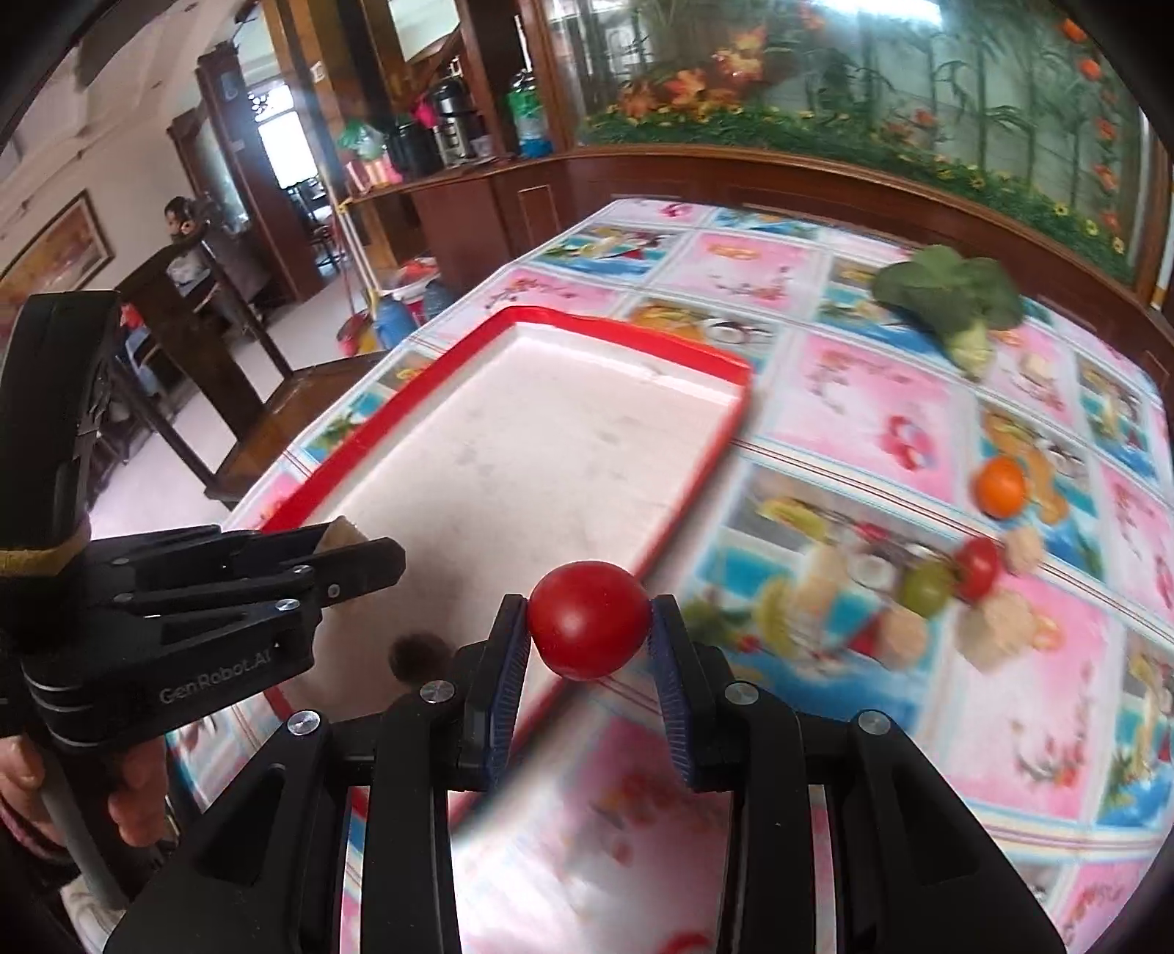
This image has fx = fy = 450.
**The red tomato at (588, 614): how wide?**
about 3.0 cm

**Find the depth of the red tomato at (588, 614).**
about 10.5 cm

